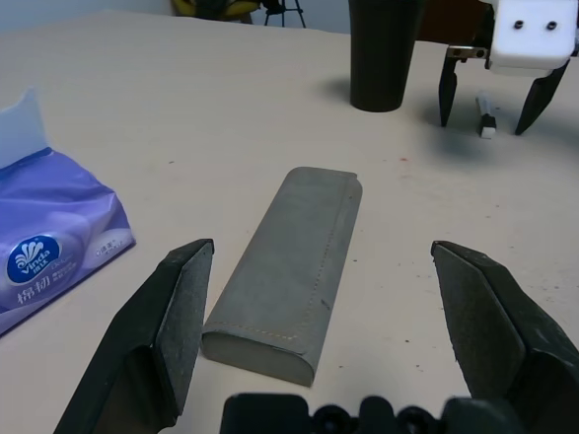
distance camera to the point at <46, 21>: 1242 mm.
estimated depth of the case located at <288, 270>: 207 mm.
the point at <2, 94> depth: 511 mm.
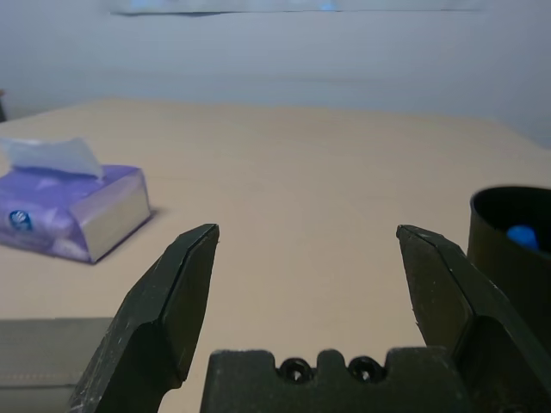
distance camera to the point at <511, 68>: 1155 mm.
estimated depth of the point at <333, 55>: 1239 mm.
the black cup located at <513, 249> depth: 134 mm.
